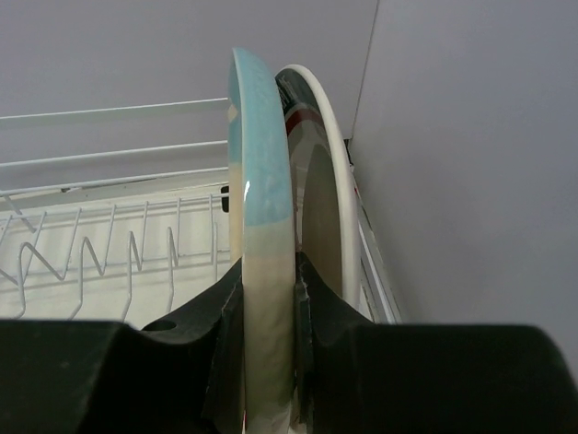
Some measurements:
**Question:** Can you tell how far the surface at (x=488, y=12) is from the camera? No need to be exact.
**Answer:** It's roughly 187 millimetres from the lens.

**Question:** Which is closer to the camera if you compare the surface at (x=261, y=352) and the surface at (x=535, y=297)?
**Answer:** The surface at (x=261, y=352), I think.

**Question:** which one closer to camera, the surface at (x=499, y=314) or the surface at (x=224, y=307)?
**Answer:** The surface at (x=224, y=307) is closest.

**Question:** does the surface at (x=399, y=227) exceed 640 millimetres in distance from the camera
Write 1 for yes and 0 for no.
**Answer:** 0

